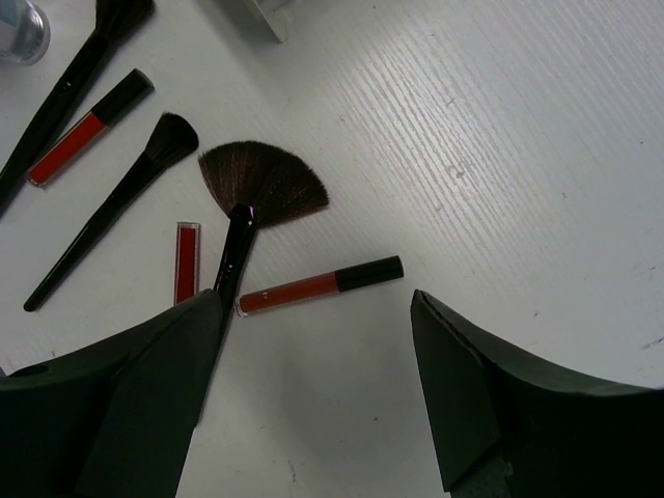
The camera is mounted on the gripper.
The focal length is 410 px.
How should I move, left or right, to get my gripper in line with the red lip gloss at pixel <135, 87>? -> Left.
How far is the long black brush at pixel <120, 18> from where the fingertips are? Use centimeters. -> 22.1cm.
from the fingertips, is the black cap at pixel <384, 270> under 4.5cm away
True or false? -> False.
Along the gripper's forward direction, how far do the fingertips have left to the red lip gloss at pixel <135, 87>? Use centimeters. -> 15.2cm.
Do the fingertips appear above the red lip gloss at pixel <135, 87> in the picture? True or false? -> False.
